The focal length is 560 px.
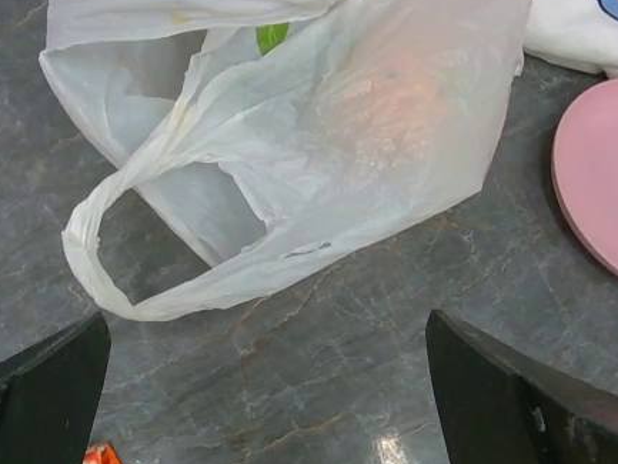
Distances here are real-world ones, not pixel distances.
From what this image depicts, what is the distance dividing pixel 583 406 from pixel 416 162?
275mm

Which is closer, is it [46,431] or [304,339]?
[46,431]

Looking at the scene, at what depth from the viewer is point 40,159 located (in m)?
0.41

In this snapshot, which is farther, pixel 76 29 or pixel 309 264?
pixel 309 264

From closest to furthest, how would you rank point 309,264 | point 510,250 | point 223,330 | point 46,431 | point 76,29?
1. point 46,431
2. point 76,29
3. point 309,264
4. point 223,330
5. point 510,250

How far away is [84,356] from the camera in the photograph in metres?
0.13

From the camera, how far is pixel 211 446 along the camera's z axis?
1.166 ft

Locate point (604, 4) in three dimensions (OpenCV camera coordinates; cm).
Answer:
(25.1, -19.3, 49.8)

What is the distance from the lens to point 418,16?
377mm

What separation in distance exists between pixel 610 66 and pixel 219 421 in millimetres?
435

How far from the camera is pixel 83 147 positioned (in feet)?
1.37

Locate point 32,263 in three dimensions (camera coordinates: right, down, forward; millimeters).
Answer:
(-194, 22, 379)

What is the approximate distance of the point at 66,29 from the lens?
0.895 feet

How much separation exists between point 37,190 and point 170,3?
21.7 centimetres

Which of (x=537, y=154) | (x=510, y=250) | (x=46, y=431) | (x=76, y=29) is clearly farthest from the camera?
(x=537, y=154)

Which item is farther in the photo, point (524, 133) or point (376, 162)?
point (524, 133)

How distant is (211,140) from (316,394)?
7.19 inches

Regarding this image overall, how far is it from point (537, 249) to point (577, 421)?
0.40 meters

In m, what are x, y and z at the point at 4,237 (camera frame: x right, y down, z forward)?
(-0.216, 0.004, 0.383)

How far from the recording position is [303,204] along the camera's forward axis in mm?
348

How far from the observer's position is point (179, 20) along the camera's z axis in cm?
25.3

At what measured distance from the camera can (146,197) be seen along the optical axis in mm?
326

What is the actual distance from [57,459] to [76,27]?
22.6 cm
